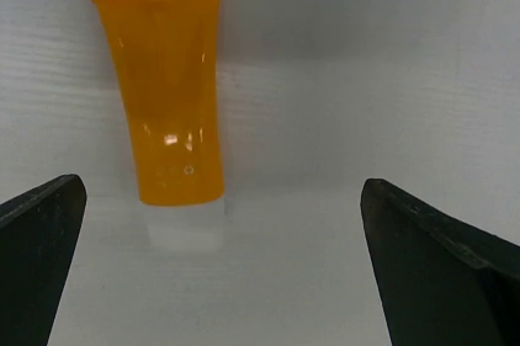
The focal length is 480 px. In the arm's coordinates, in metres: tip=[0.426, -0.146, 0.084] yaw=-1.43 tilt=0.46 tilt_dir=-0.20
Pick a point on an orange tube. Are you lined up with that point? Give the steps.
Orange tube: at (165, 85)
Going straight down, the gripper lands at: (209, 126)
Error right in the image ~ -0.016 m
Error up in the image ~ 0.017 m
Image right, in the arm's axes = (cos(yaw), sin(yaw)) = (cos(-1.43), sin(-1.43)) = (0.140, -0.990)
Image up, in the arm's axes = (-sin(yaw), cos(yaw)) = (0.990, 0.140)
Move = error right * image right + error up * image up = -0.016 * (0.140, -0.990) + 0.017 * (0.990, 0.140) = (0.015, 0.018) m
Target = tip + move = (0.426, -0.146) + (0.015, 0.018) = (0.441, -0.128) m
Length of the move = sqrt(0.015**2 + 0.018**2) = 0.023 m
Lined up (within 0.02 m)? 0.023 >= 0.02, so no
